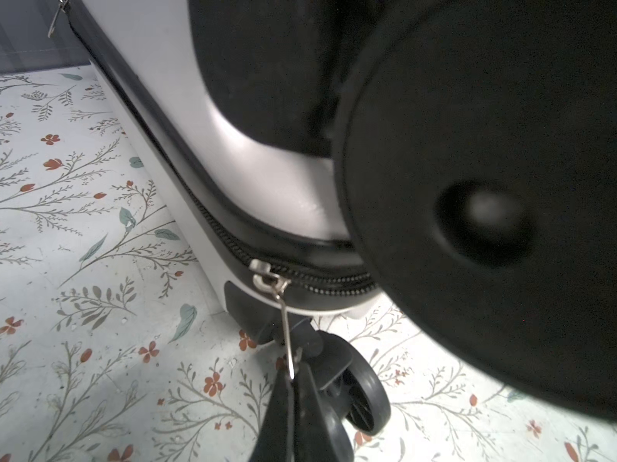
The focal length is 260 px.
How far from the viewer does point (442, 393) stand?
20.2cm

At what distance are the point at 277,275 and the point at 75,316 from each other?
0.180 metres

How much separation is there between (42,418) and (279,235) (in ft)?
0.616

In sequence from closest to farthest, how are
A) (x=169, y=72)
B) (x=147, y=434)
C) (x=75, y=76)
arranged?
(x=169, y=72)
(x=147, y=434)
(x=75, y=76)

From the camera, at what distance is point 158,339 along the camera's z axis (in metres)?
0.178

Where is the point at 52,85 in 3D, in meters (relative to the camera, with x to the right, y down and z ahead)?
(-0.326, -0.173, 0.309)

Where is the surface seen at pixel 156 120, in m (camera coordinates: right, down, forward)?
(-0.065, -0.044, 0.107)

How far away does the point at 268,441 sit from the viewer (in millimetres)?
61

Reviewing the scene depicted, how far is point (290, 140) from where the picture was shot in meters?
0.071

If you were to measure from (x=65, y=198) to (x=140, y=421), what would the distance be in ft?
0.645

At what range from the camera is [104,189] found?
0.784 feet

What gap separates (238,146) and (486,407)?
24.9 centimetres

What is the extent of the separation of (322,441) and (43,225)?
27.5cm

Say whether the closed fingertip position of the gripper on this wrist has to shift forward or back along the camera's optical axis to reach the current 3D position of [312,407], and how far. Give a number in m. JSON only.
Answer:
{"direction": "back", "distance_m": 0.022}

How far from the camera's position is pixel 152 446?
0.146m

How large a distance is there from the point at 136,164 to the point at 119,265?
116 mm

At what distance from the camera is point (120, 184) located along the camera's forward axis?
0.246m

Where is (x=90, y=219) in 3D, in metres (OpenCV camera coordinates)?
(-0.195, -0.010, 0.218)

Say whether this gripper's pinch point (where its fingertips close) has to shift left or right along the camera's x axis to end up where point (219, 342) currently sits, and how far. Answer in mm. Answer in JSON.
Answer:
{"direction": "left", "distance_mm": 59}

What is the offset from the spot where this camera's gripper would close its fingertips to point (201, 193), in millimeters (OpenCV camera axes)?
(-34, -64, 2)

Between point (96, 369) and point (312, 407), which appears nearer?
point (312, 407)

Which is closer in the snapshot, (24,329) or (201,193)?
(201,193)

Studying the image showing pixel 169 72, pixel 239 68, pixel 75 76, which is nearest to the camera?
pixel 239 68

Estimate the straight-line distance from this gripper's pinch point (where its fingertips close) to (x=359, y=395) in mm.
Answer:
90

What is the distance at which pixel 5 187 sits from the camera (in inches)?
8.57

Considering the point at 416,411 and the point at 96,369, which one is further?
the point at 416,411

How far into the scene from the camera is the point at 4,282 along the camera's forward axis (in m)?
0.175
